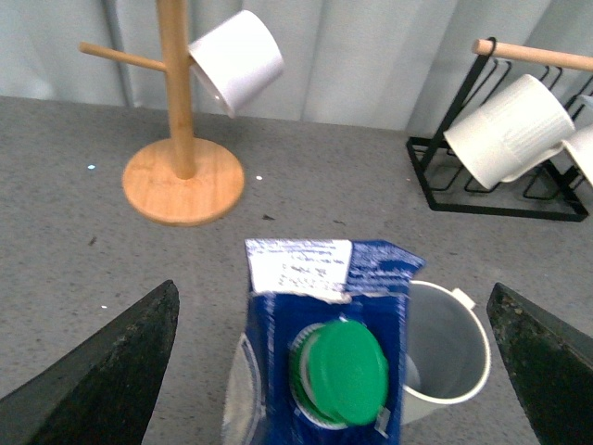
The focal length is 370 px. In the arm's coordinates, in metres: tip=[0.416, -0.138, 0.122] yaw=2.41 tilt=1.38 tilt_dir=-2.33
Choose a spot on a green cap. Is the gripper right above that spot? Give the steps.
Green cap: at (346, 384)
Where the gripper would land: (321, 328)
Gap right in the picture ~ 0.007 m
Gap up in the picture ~ -0.014 m
Picture right, in the arm's axes = (cos(yaw), sin(yaw)) = (cos(2.41), sin(2.41)) = (-0.744, 0.668)
Picture up, in the arm's axes = (-sin(yaw), cos(yaw)) = (-0.668, -0.744)
Move = gap right * picture right + gap up * picture up = 0.007 * (-0.744, 0.668) + (-0.014) * (-0.668, -0.744) = (0.004, 0.015) m
New position = tip + move = (0.416, -0.138) + (0.004, 0.015) = (0.420, -0.123) m
Length of the move = sqrt(0.004**2 + 0.015**2) = 0.016 m
Lined up (within 0.02 m)? 0.016 < 0.02, so yes
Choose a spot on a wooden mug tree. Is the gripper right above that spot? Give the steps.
Wooden mug tree: at (183, 180)
Where the gripper would land: (321, 328)
Gap right in the picture ~ -0.109 m
Gap up in the picture ~ 0.271 m
Picture right, in the arm's axes = (cos(yaw), sin(yaw)) = (cos(2.41), sin(2.41)) = (-0.744, 0.668)
Picture up, in the arm's axes = (-sin(yaw), cos(yaw)) = (-0.668, -0.744)
Move = gap right * picture right + gap up * picture up = -0.109 * (-0.744, 0.668) + 0.271 * (-0.668, -0.744) = (-0.100, -0.274) m
New position = tip + move = (0.416, -0.138) + (-0.100, -0.274) = (0.316, -0.412) m
Length of the move = sqrt((-0.100)**2 + (-0.274)**2) = 0.292 m
Lined up (within 0.02 m)? 0.292 >= 0.02, so no
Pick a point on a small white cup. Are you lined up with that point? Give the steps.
Small white cup: at (237, 57)
Where the gripper would land: (321, 328)
Gap right in the picture ~ -0.057 m
Gap up in the picture ~ 0.262 m
Picture right, in the arm's axes = (cos(yaw), sin(yaw)) = (cos(2.41), sin(2.41)) = (-0.744, 0.668)
Picture up, in the arm's axes = (-sin(yaw), cos(yaw)) = (-0.668, -0.744)
Move = gap right * picture right + gap up * picture up = -0.057 * (-0.744, 0.668) + 0.262 * (-0.668, -0.744) = (-0.133, -0.233) m
New position = tip + move = (0.416, -0.138) + (-0.133, -0.233) = (0.283, -0.371) m
Length of the move = sqrt((-0.133)**2 + (-0.233)**2) = 0.268 m
Lined up (within 0.02 m)? 0.268 >= 0.02, so no
